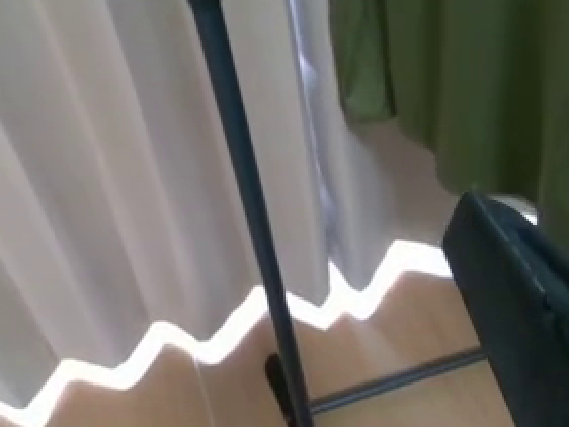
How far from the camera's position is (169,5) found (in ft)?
2.385

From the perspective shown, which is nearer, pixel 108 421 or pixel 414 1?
pixel 414 1

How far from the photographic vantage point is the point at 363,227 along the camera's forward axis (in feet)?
3.561

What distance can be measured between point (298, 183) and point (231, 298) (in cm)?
24.5

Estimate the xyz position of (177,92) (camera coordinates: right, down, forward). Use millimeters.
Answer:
(-133, -148, 800)

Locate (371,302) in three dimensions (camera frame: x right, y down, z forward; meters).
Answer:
(0.146, 0.158, 1.197)

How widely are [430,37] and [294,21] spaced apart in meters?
0.155

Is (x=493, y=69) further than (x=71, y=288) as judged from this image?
No

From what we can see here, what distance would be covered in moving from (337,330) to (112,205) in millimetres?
481

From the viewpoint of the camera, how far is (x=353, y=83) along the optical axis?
0.883 metres

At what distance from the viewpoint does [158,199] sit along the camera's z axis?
2.953 feet

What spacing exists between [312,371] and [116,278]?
37.3cm

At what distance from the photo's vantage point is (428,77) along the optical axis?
841 mm

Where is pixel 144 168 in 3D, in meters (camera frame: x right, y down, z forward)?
(-0.187, -0.060, 0.861)

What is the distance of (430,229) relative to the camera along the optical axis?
115.1 cm

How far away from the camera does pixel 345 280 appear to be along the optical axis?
115.9 centimetres

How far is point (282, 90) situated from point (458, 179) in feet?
0.782

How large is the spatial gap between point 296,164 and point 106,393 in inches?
21.49

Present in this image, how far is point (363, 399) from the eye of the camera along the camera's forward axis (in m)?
1.072

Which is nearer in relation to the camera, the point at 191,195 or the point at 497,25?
the point at 497,25

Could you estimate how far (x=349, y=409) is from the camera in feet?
3.486
